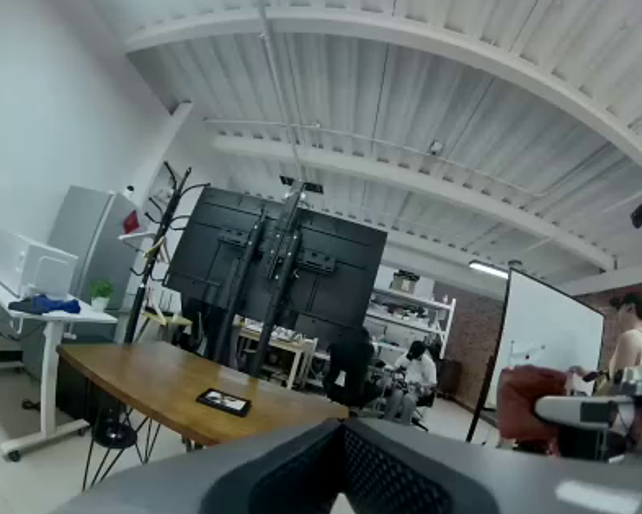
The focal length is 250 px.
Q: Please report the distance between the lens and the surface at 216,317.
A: About 6.5 feet.
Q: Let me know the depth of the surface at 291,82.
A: About 6.7 feet.
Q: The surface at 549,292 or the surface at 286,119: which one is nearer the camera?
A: The surface at 549,292.
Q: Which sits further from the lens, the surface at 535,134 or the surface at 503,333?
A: The surface at 535,134.
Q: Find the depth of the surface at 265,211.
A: About 4.6 feet.
